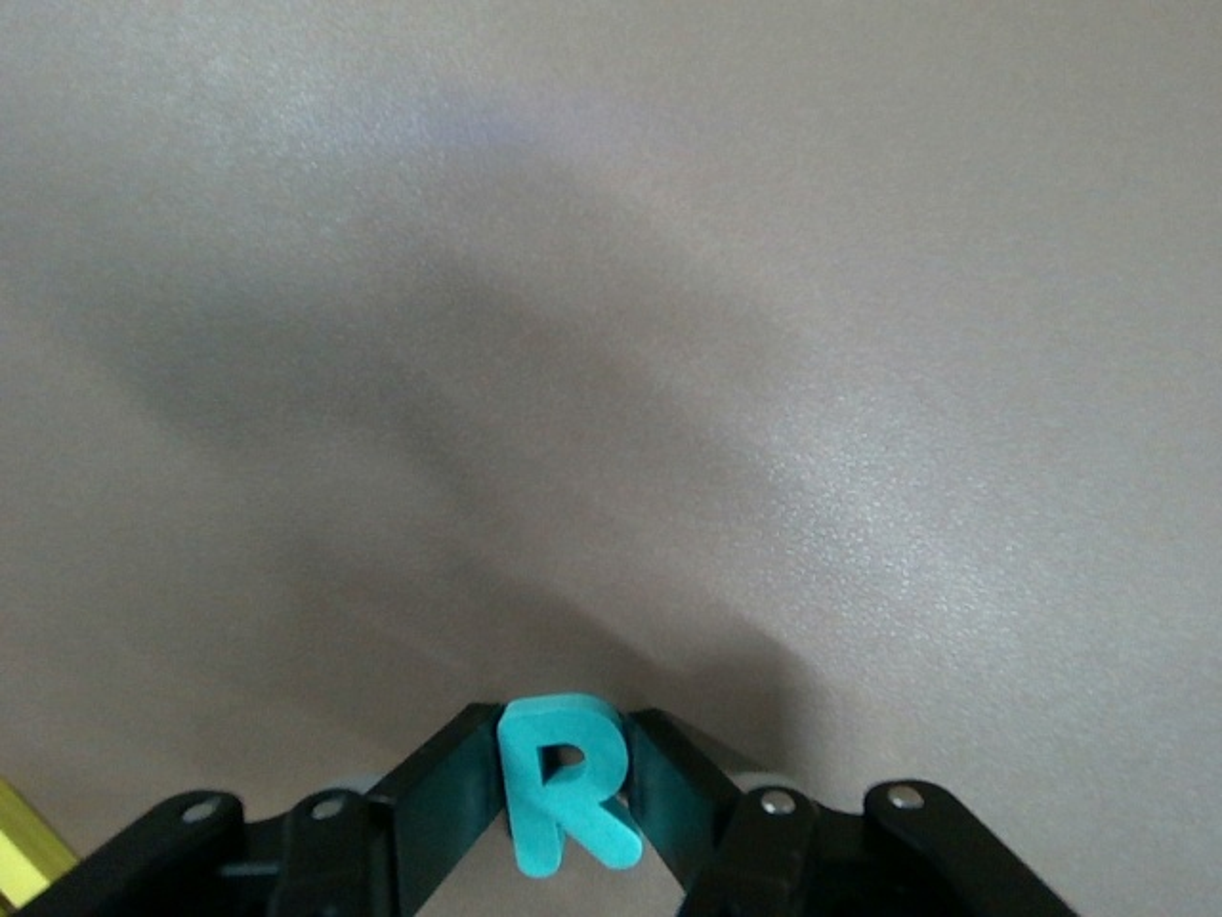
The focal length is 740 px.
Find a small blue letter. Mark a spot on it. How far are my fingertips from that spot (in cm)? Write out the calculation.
Where the fingertips would meet: at (566, 730), depth ≈ 16.4 cm
Small blue letter: at (569, 801), depth ≈ 13.8 cm
Forward = object depth - fingertip depth = 13.8 - 16.4 = -2.6 cm
Right of the fingertips ≈ 0.2 cm
Down from the fingertips ≈ 0.4 cm
Distance = sqrt(forward^2 + right^2 + down^2) = sqrt((-2.6)^2 + 0.2^2 + 0.4^2) = 2.6 cm
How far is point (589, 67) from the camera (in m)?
0.138
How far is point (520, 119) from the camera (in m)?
0.139
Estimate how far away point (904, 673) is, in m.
0.145
